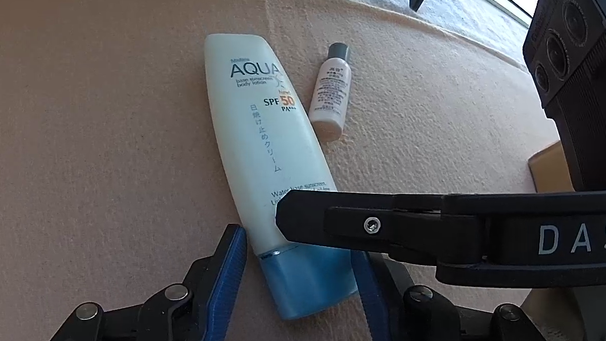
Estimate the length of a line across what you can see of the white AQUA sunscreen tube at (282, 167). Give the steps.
True size ≈ 4.5 cm
Edges: (228, 186), (323, 153)
Size in the image = √((323 − 228)² + (186 − 153)²) = 101 px
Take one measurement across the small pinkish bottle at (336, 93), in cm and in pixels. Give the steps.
True size ≈ 2.0 cm
Edges: (314, 89), (349, 96)
Size in the image = √((349 − 314)² + (96 − 89)²) = 36 px
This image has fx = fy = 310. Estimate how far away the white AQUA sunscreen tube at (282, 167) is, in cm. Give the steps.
Depth = focal length × true size / size in the image = 310 × 4.5 / 101 = 13.8 cm
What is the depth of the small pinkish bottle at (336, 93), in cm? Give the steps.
Depth = focal length × true size / size in the image = 310 × 2.0 / 36 = 17.2 cm
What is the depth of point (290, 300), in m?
0.110
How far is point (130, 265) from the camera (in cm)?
11.1
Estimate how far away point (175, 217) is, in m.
0.129
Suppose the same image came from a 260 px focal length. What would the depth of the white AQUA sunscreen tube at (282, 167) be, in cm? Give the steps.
Depth = focal length × true size / size in the image = 260 × 4.5 / 101 = 11.6 cm
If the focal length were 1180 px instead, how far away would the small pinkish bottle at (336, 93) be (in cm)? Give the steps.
Depth = focal length × true size / size in the image = 1180 × 2.0 / 36 = 65.6 cm
